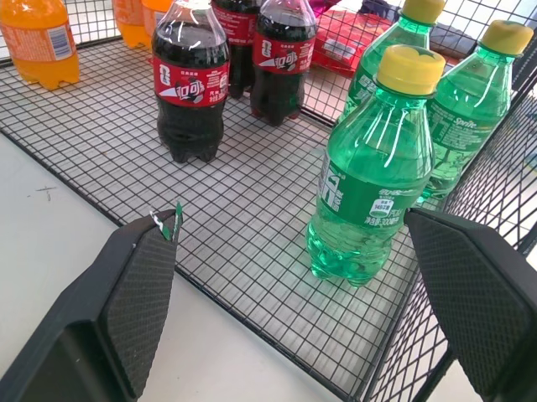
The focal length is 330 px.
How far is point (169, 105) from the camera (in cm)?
27.3
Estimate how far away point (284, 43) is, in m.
0.32
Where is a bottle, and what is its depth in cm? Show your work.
Position in the image: (377, 167)
Opposite edges: (326, 152), (428, 177)
Apparent size = √((428 − 326)² + (177 − 152)²) = 105 px
Real size ≈ 5.7 cm
Distance = focal length × real size / apparent size = 330 × 5.7 / 105 = 17.9 cm
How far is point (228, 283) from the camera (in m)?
0.24
